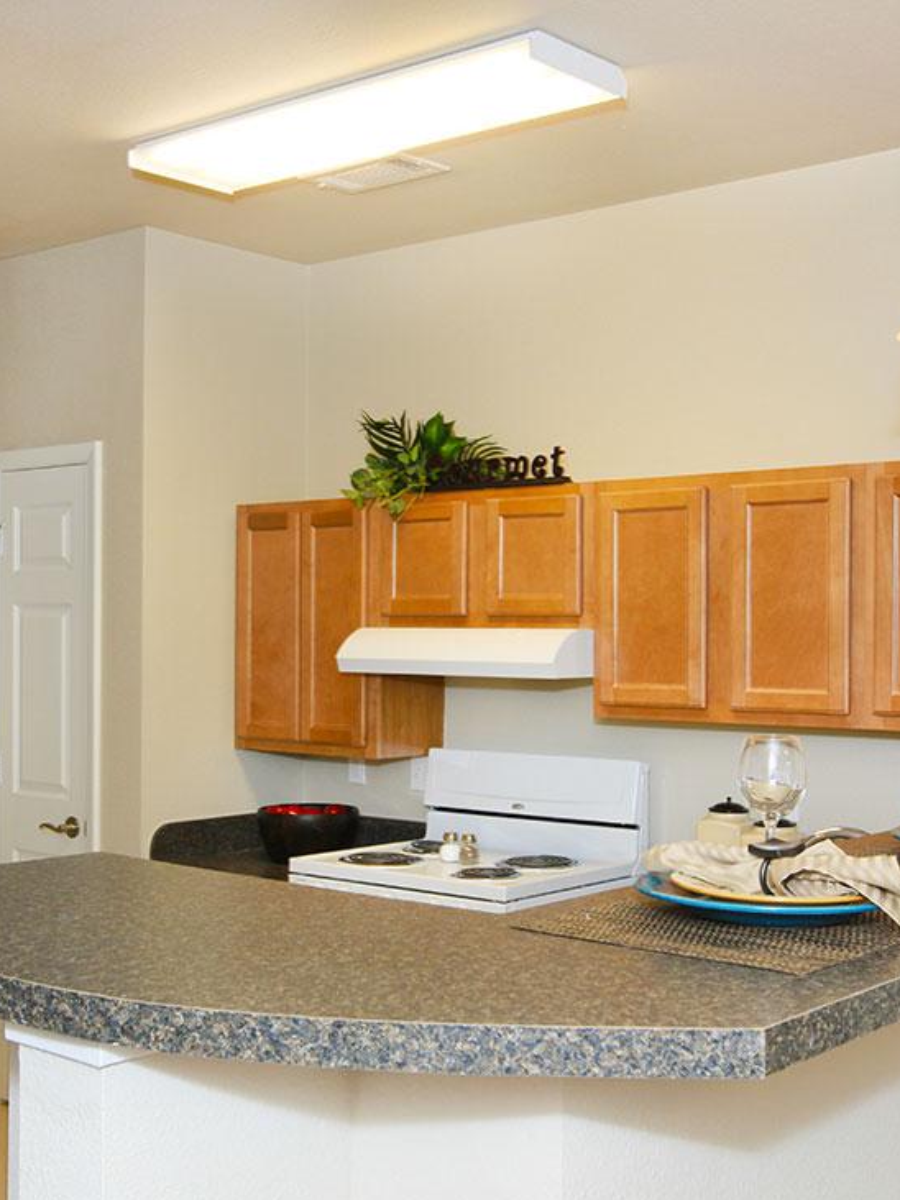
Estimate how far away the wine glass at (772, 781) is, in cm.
196.1
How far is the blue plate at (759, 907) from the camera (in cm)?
172.9
